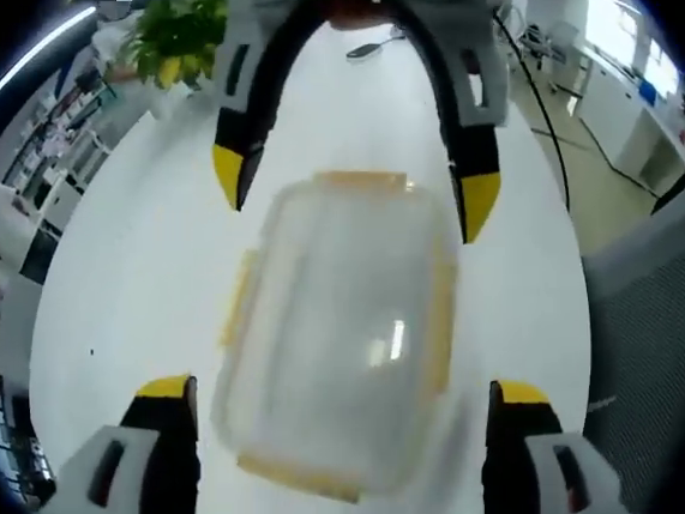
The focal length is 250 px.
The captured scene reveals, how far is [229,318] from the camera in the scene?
8.07 inches

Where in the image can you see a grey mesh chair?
(655,327)

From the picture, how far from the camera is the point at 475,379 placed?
0.151 metres

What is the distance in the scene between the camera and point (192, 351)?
0.640ft

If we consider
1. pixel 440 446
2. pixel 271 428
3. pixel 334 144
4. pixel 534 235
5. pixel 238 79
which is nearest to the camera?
pixel 238 79

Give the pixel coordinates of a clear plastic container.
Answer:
(337, 327)

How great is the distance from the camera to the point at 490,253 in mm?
193

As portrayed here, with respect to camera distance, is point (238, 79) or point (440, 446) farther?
point (440, 446)

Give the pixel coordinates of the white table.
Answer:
(121,279)

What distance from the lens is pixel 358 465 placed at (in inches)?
5.34

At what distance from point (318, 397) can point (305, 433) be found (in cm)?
3.1

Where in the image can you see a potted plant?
(175, 40)

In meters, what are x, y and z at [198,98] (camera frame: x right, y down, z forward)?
(-0.393, -0.434, 0.509)

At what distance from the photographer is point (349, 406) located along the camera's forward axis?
0.518 feet

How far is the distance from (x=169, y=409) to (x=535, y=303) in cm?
24.7

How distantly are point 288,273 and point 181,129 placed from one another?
18.68 inches

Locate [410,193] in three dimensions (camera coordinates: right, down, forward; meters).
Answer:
(0.065, -0.061, 0.233)

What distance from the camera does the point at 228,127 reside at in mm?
103

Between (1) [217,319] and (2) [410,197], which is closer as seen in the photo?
(1) [217,319]

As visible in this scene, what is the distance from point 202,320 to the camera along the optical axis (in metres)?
0.208

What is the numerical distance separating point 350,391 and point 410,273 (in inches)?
3.99
